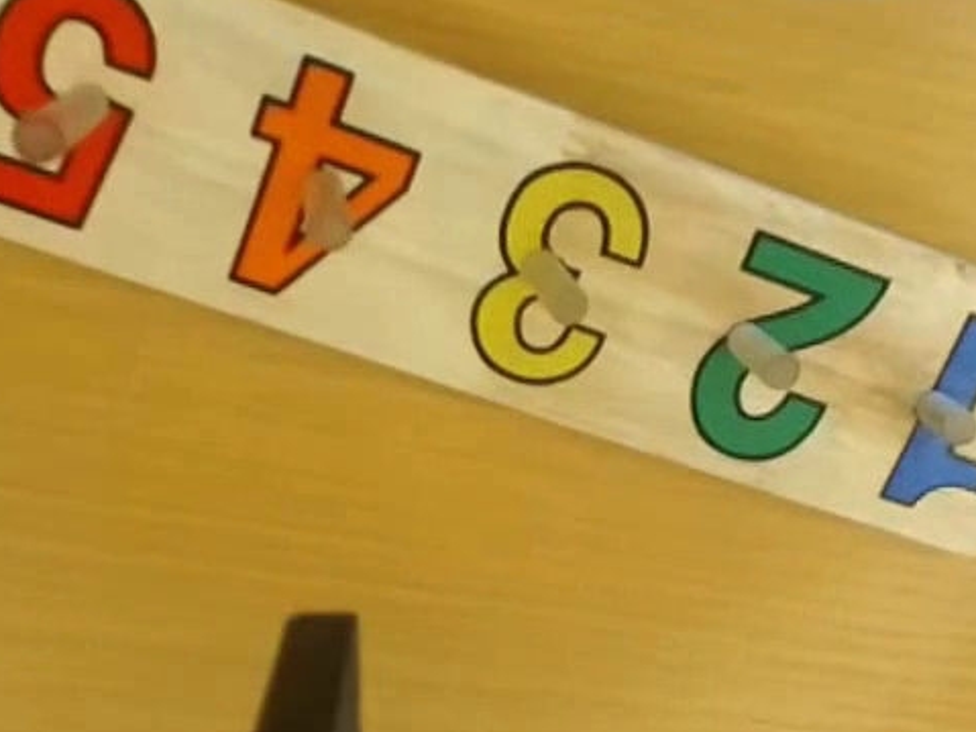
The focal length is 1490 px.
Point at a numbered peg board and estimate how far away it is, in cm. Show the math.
Location: (263, 98)
Opposite edges: (437, 383), (542, 102)
Size in pixels = √((542 - 437)² + (383 - 102)²) = 300 px
True size ≈ 5.3 cm
Depth = focal length · true size / size in pixels = 1490 · 5.3 / 300 = 26.3 cm
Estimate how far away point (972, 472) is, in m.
0.291
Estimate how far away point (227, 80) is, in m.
0.251
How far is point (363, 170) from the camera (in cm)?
25.8
